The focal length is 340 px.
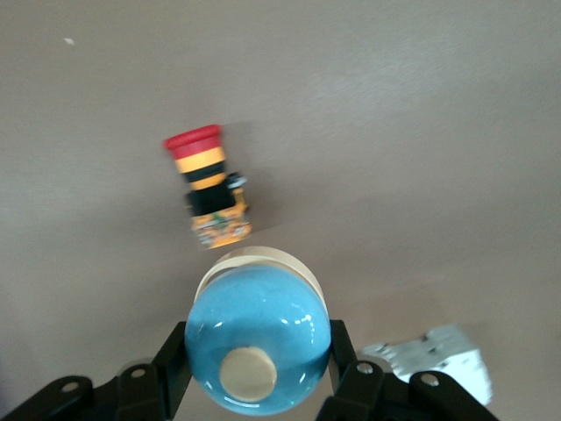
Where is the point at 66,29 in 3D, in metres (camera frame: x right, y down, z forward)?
(-0.146, -0.123, 0.227)

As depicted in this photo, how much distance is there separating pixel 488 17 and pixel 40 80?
304 millimetres

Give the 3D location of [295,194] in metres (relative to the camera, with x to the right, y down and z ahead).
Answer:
(0.010, -0.013, 0.244)

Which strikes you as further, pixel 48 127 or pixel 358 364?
pixel 48 127

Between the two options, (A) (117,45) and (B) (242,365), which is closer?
(B) (242,365)

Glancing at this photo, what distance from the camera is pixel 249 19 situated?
223mm

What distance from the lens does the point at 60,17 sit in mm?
226

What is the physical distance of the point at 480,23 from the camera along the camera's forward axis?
0.219m

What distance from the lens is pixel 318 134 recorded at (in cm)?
23.6

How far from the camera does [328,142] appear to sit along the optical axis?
0.776 feet

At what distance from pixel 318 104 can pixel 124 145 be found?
0.459ft

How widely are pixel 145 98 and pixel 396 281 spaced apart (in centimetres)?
22.4

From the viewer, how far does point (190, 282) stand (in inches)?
10.19

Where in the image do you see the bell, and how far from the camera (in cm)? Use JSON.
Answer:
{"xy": [258, 338], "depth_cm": 11.6}

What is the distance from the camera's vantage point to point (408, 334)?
26.2 centimetres

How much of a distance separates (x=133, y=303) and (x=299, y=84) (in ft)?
0.674

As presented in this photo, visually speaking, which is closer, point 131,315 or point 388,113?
point 388,113

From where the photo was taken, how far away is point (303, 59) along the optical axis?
227mm
